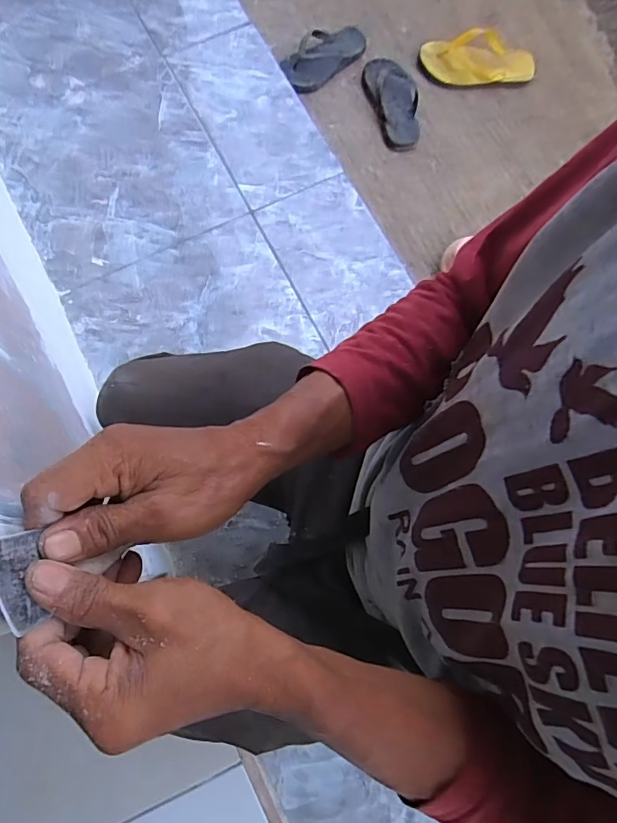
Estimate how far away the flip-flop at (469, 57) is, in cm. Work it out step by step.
Endpoints: (418, 64), (533, 57)
Real size: about 24.2 cm
Size in pixels = sqrt((533 - 418)^2 + (64 - 57)^2) = 115 px
Focal length: about 490 px
Distance = focal length * real size / size in pixels = 490 * 24.2 / 115 = 103.1 cm
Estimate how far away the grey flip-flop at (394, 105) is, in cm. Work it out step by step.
Endpoints: (376, 58), (413, 148)
Real size: about 20.2 cm
Size in pixels = sqrt((413 - 376)^2 + (148 - 58)^2) = 97 px
Distance = focal length * real size / size in pixels = 490 * 20.2 / 97 = 102.0 cm
